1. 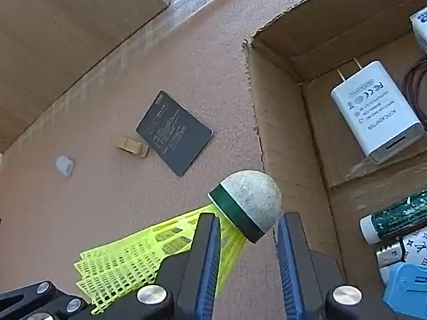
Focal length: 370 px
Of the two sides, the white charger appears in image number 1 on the right.
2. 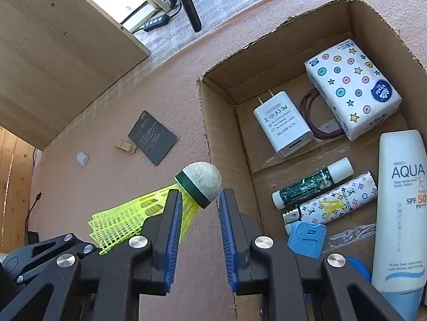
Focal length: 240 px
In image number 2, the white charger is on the right.
